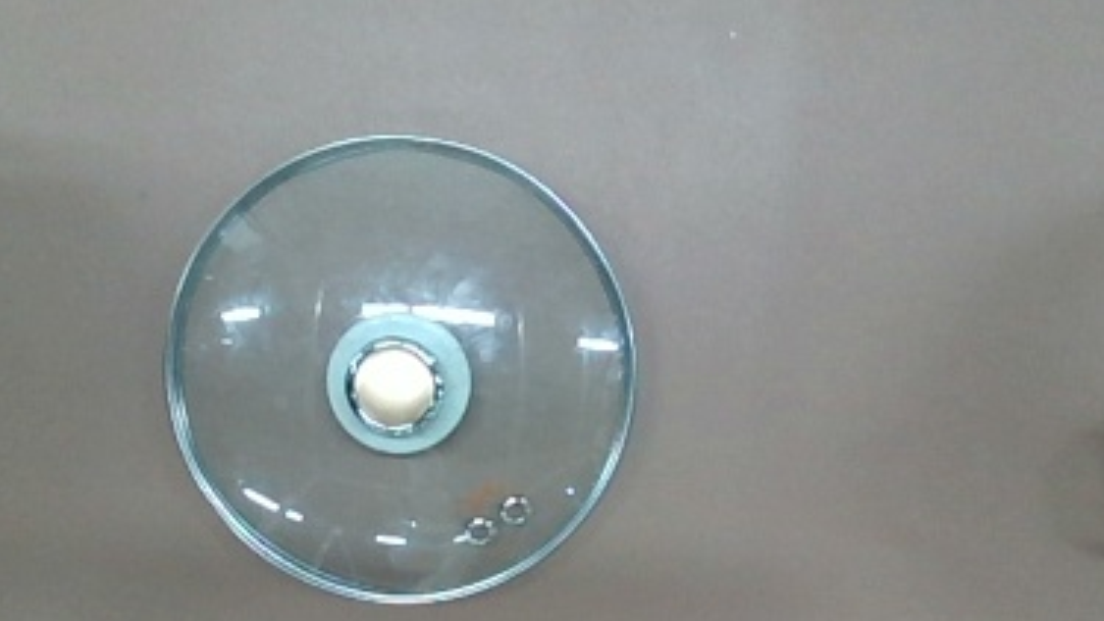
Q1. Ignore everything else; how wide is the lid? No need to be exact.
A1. 24cm.

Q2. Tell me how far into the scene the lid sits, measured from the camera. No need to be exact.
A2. 59cm.

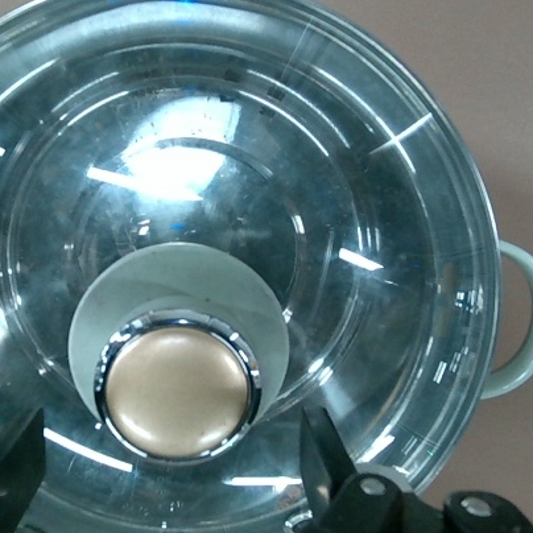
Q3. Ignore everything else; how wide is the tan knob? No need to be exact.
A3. 4cm.

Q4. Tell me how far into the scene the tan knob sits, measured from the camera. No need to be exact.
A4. 14cm.

